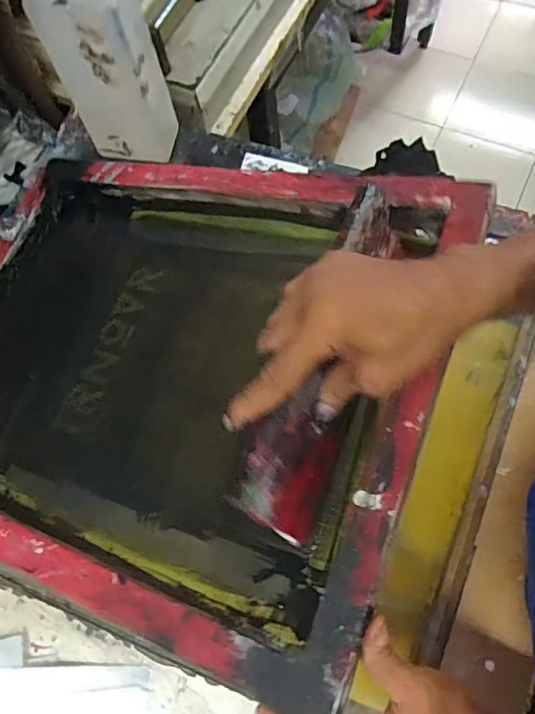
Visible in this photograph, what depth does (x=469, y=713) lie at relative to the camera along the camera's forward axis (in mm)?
319

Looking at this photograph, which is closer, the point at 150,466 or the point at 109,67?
the point at 150,466

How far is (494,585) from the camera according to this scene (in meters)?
0.459

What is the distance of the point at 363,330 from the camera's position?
280 mm

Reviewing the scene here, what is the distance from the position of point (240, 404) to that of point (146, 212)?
0.351 meters

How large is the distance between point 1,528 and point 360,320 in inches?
13.51

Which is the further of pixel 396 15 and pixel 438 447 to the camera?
pixel 396 15

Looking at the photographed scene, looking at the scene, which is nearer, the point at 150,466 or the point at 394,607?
the point at 150,466

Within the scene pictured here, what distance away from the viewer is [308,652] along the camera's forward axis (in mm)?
306

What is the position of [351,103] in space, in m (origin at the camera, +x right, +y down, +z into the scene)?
(0.265, -0.785, 1.667)

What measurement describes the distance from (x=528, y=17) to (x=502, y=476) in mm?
1778

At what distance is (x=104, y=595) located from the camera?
365 millimetres

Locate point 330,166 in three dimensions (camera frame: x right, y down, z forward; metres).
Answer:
(0.077, -0.227, 0.638)

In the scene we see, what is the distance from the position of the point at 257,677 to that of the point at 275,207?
39.2 centimetres

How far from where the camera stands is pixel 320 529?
14.45 inches

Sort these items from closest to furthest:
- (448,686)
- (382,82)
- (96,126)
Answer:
(448,686), (96,126), (382,82)

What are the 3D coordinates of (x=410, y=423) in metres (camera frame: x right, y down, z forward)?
(0.099, 0.046, 0.351)

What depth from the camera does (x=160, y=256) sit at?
54.6 centimetres

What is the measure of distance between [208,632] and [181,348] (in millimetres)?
248

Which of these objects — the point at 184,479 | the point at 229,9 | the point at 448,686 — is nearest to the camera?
the point at 448,686

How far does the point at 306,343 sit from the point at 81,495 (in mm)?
276

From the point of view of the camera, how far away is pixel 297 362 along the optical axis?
28.5 centimetres

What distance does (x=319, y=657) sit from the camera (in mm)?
303
